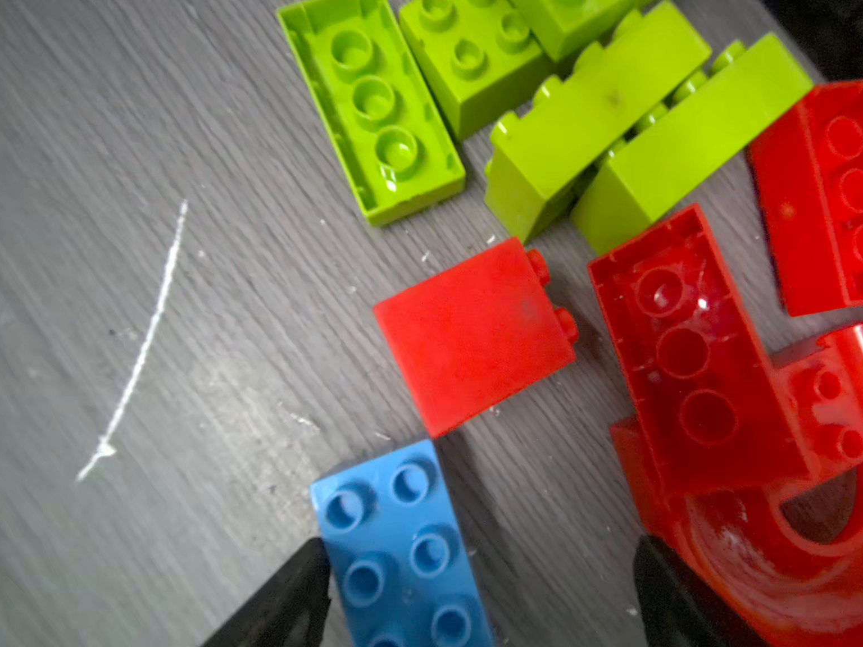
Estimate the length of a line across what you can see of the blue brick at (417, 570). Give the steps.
Physical size ≈ 2.9 cm
Edge pixels: (341, 594), (467, 555)
Size in the image = sqrt((467 - 341)^2 + (594 - 555)^2) = 132 px
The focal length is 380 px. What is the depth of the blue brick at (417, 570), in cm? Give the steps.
Depth = focal length * physical size / size in the image = 380 * 2.9 / 132 = 8.3 cm
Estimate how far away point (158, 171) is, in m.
0.115
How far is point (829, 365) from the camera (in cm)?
11.1
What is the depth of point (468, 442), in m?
0.116
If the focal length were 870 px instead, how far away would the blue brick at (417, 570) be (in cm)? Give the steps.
Depth = focal length * physical size / size in the image = 870 * 2.9 / 132 = 19.1 cm
